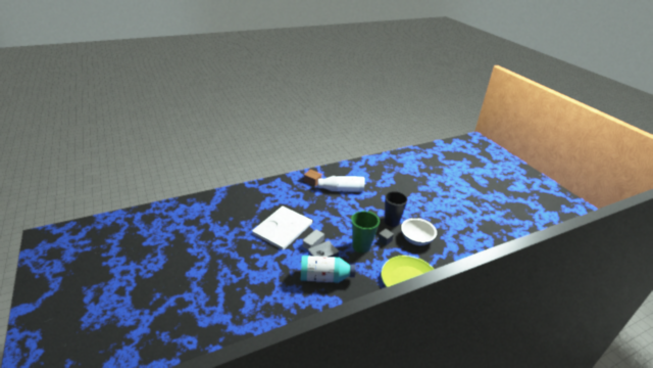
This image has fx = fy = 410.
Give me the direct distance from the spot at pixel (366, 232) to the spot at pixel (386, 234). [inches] 4 inches
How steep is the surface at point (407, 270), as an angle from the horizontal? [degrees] 2°
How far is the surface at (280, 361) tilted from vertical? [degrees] 0°
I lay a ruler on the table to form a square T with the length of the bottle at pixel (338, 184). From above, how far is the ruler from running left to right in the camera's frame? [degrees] 86°
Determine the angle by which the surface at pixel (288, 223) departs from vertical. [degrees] 90°
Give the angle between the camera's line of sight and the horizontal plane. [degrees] 35°
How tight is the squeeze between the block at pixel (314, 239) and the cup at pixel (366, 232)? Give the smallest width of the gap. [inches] 3 inches
